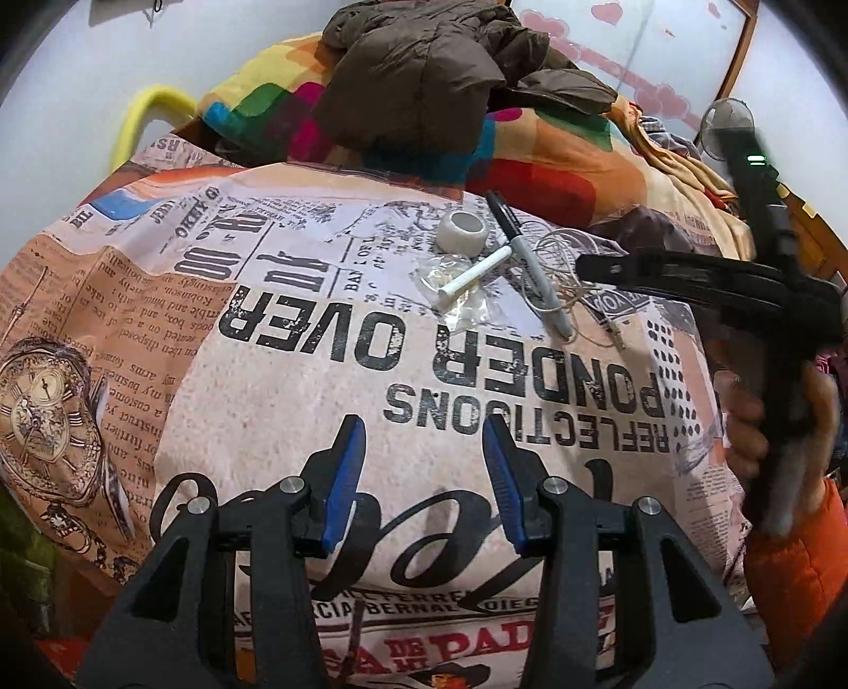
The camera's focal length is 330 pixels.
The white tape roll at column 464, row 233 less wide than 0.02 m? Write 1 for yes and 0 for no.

0

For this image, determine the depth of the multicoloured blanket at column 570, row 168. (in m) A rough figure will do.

About 0.36 m.

